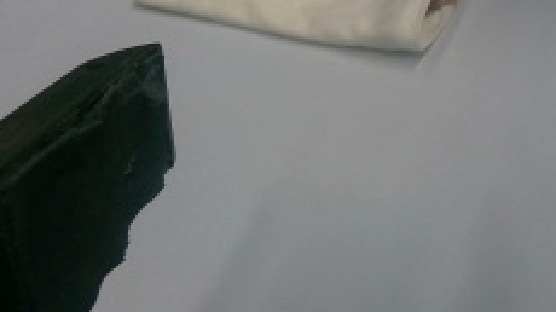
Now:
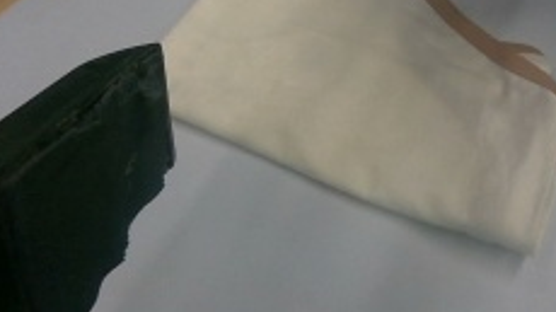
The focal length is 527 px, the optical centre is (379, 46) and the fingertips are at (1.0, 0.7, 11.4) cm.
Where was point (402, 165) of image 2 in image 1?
[332, 13]
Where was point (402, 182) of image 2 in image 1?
[331, 22]
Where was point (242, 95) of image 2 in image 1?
out of view
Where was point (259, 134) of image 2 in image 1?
[231, 10]
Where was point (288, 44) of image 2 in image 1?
out of view
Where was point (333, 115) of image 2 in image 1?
out of view
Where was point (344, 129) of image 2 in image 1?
[292, 0]
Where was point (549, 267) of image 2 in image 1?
[439, 61]
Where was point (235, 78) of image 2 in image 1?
out of view
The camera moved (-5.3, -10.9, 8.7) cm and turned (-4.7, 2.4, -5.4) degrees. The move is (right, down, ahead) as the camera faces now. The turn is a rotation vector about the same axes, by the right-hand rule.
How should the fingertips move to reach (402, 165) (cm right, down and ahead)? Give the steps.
Match in image 1: (332, 13)
Lens distortion: small
With the camera's turn undone = (332, 13) rotated by (4.7, -2.4, 5.4) degrees = (315, -36)
Parallax in y = -36 − 165 = -201 px
Pixels from centre = -36 − 46 = -82 px
Depth = (focal length × move down − pixels from centre × move ahead) / parallax = (527 × (-10.9) − (-82) × 8.7) / (-201) = (-5744.3 − (-713.4)) / (-201) = -5030.9 / (-201) = 25.0 cm
Right of the camera = (x − centre x) × depth / focal length = (402 − 379) × 25.0 / 527 = 1.1 cm
Down from the camera = (y − centre y) × depth / focal length = (165 − 46) × 25.0 / 527 = 5.6 cm
From the fingertips = (right, down, depth) − fingertips = (1.1, 5.6, 25.0) − (1.0, 0.7, 11.4) = (0.1, 4.9, 13.6) cm
Between the fingers? no
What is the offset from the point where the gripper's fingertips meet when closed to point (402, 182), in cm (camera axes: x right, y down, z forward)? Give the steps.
Match in image 1: (331, 22)
Lens distortion: small
With the camera's turn undone = (331, 22) rotated by (4.7, -2.4, 5.4) degrees = (313, -27)
Parallax in y = -27 − 182 = -209 px
Pixels from centre = -27 − 46 = -73 px
Depth = (focal length × move down − pixels from centre × move ahead) / parallax = (527 × (-10.9) − (-73) × 8.7) / (-209) = (-5744.3 − (-635.1)) / (-209) = -5109.2 / (-209) = 24.4 cm
Right of the camera = (x − centre x) × depth / focal length = (402 − 379) × 24.4 / 527 = 1.1 cm
Down from the camera = (y − centre y) × depth / focal length = (182 − 46) × 24.4 / 527 = 6.3 cm
From the fingertips = (right, down, depth) − fingertips = (1.1, 6.3, 24.4) − (1.0, 0.7, 11.4) = (0.1, 5.6, 13.0) cm
Between the fingers? no
